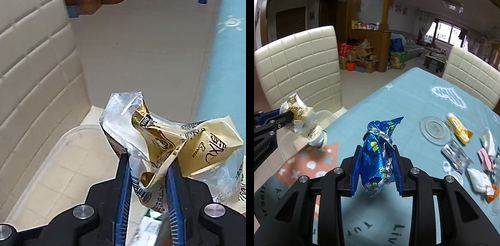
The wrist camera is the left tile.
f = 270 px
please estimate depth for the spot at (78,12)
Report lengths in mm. 2080 millimetres
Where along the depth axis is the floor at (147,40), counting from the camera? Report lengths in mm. 1694 millimetres
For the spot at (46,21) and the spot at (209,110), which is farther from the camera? the spot at (46,21)
